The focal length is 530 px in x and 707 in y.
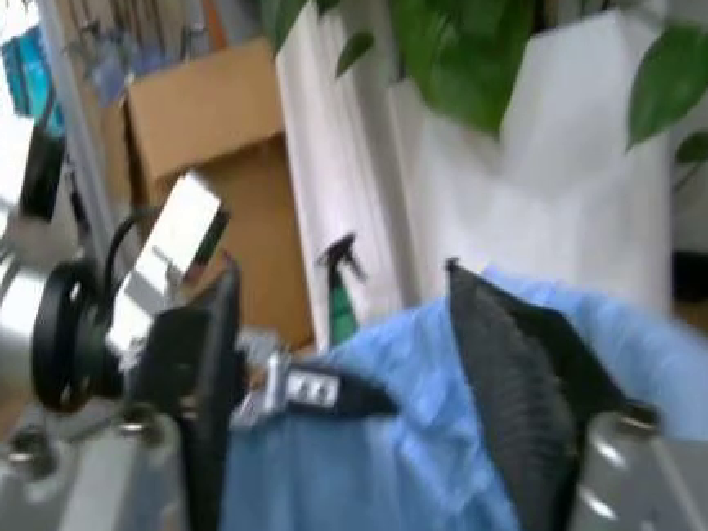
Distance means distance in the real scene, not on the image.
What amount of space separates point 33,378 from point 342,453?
6.88 inches

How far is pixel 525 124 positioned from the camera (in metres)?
0.675

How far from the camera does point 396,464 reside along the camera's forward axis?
29.6 centimetres

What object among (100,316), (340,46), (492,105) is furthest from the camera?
(340,46)

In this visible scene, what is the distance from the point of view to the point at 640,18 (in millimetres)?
667

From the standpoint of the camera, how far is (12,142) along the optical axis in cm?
27.9

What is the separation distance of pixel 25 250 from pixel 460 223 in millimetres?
576

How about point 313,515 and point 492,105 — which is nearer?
point 313,515

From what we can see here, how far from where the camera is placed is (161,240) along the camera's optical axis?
0.286m

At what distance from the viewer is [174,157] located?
1.089 metres

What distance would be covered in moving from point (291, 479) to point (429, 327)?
99mm

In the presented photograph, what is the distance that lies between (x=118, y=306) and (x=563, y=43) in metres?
0.569

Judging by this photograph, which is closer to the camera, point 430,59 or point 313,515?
point 313,515

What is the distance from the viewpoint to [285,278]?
1288mm

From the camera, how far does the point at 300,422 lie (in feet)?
0.952

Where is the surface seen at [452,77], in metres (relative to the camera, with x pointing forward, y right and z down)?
(0.619, 0.109, -0.158)

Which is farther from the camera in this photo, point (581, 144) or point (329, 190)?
point (329, 190)

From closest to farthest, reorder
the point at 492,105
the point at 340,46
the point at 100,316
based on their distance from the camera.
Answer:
the point at 100,316 < the point at 492,105 < the point at 340,46

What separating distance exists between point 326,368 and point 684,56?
0.437m

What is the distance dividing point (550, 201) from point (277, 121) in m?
0.663

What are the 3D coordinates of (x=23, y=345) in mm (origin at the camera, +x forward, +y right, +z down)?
(265, -179, 32)

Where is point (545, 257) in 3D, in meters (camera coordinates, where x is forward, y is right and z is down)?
(0.716, 0.245, -0.007)

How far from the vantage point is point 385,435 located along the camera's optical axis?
0.983ft
